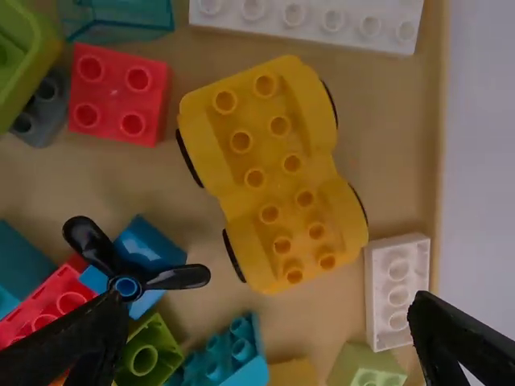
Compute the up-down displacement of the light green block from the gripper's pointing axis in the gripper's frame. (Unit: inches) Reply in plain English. Target offset 3.5 inches down.
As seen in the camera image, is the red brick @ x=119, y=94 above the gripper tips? Yes.
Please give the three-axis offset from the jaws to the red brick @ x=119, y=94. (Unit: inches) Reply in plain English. Roughly 2.1 inches to the left, 2.2 inches up and 2.0 inches forward.
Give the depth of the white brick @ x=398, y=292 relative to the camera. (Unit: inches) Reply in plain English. Roughly 6.7 inches from the viewpoint.
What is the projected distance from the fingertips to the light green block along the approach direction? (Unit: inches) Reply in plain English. The light green block: 1.7 inches.
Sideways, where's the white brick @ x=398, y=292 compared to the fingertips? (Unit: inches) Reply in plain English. Something like 2.8 inches to the right.
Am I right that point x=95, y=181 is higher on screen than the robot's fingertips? Yes.
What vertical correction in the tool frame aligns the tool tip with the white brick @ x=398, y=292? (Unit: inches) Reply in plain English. In the tool frame, the vertical correction needed to align with the white brick @ x=398, y=292 is 1.9 inches down.
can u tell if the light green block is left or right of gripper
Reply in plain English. Right for the light green block.
